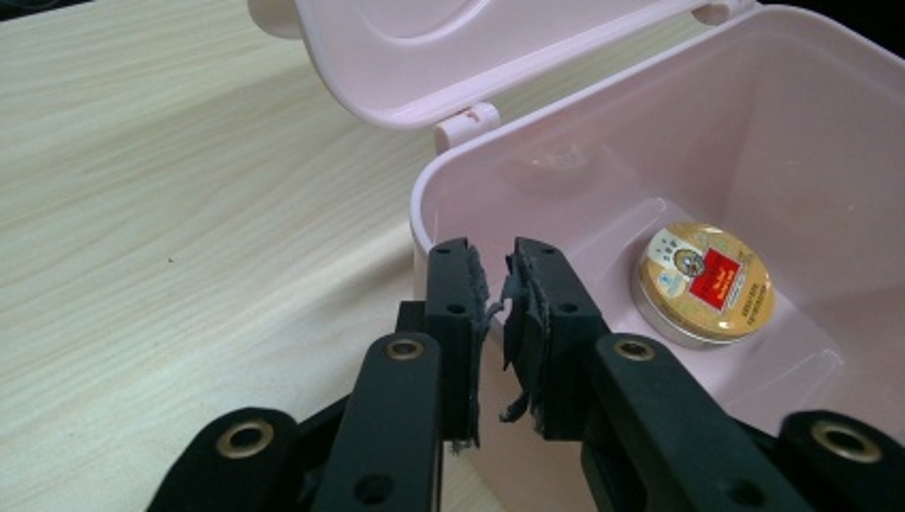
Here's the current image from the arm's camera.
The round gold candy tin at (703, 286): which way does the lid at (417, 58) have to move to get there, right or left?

right

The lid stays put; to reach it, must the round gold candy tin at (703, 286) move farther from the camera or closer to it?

closer

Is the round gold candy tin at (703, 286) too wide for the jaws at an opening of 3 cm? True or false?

True

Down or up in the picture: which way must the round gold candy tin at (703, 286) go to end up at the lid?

up

